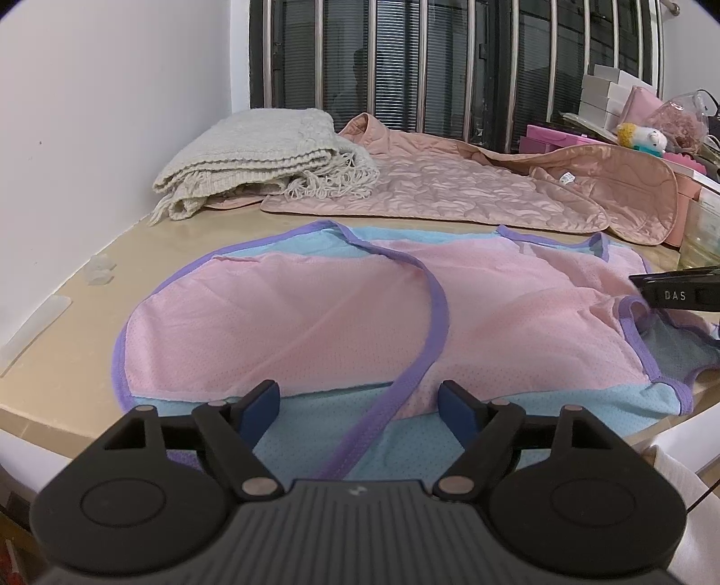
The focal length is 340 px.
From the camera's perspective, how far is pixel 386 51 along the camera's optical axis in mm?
725

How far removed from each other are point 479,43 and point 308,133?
0.715 meters

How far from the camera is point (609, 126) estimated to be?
1.980 feet

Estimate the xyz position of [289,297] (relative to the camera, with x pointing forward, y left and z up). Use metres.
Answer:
(0.245, 0.052, 0.006)

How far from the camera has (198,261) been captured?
0.295 m

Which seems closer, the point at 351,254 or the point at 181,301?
the point at 181,301

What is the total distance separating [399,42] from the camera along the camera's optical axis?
71.3cm

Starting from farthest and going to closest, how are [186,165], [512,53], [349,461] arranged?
[512,53] → [186,165] → [349,461]

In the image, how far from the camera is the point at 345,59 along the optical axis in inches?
28.63

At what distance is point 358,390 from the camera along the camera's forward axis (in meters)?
0.171

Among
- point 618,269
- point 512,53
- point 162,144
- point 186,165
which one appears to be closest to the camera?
point 618,269

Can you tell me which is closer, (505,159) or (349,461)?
(349,461)

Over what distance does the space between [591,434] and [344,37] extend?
38.72 inches

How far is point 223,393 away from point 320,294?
0.358ft

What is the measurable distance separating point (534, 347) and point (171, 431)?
0.202 meters

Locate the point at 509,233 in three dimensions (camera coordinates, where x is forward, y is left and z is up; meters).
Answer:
(0.351, -0.170, 0.083)

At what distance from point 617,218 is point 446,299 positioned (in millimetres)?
479

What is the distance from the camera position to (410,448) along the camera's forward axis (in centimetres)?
14.4

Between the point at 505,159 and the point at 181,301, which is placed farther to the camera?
the point at 505,159

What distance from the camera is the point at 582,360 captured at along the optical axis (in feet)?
0.600

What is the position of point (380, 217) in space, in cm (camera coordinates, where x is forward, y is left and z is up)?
(40.3, -2.6, 10.9)

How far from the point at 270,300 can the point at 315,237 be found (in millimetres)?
116

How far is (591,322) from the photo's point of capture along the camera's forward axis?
0.699ft
